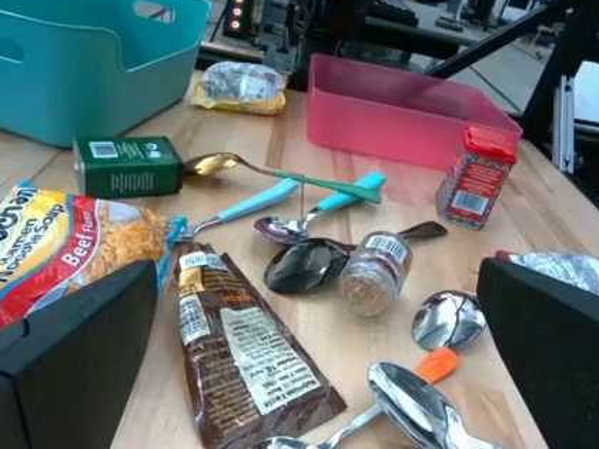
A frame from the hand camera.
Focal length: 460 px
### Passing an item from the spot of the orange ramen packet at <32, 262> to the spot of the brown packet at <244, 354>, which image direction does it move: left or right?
Right.

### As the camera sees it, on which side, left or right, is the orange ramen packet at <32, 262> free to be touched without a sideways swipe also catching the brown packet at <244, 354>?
Left.

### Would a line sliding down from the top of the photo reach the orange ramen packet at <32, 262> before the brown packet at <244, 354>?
Yes.

